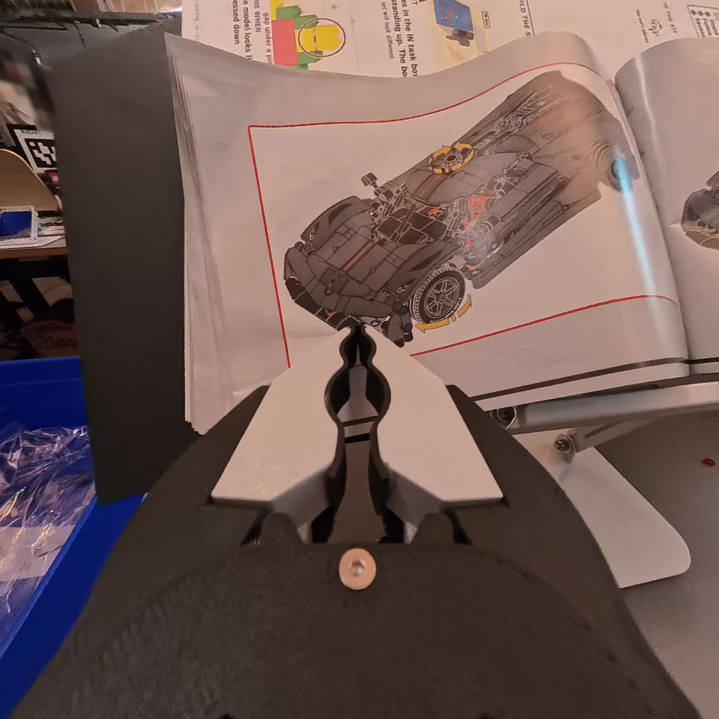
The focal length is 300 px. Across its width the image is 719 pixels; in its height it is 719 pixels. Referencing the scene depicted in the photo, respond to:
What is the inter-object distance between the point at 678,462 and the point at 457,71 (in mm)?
422

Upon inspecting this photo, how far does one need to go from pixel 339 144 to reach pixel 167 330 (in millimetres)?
136

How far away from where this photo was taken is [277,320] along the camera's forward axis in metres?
0.146

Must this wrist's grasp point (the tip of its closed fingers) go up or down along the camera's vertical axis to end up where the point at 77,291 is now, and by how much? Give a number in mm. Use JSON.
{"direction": "up", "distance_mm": 22}

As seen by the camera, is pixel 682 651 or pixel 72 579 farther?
pixel 682 651

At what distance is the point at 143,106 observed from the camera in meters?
0.186

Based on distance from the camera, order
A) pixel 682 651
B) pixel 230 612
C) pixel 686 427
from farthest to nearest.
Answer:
pixel 686 427 > pixel 682 651 > pixel 230 612

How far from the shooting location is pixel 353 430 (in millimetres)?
137

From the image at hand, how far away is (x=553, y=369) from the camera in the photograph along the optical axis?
0.130 metres

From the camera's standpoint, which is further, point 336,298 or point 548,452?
point 548,452

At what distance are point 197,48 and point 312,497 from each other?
208 mm

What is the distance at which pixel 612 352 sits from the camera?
129mm

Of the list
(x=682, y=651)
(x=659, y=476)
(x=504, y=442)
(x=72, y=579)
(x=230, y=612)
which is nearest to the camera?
(x=230, y=612)

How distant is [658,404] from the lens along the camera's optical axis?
0.478 feet

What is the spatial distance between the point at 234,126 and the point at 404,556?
0.633ft

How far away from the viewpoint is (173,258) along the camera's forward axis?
16.9cm

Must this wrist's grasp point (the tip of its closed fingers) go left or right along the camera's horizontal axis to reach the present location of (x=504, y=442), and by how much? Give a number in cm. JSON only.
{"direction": "right", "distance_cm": 3.7}

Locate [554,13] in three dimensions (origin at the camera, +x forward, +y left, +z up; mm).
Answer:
(206, -133, 237)

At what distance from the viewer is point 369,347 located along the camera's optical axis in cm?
11.8

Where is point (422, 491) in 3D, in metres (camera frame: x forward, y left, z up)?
(0.065, -0.014, -0.028)

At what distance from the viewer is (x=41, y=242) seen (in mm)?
1284

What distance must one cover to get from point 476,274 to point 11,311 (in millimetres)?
2587

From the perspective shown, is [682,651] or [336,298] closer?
[336,298]

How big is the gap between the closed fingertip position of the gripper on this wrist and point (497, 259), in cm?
7.4

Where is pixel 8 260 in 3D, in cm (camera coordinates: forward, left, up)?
(136.4, 158.9, 44.8)

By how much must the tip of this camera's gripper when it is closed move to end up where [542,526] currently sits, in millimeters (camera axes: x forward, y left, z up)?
(-93, -35, -48)

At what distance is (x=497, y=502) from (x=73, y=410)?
1.472 ft
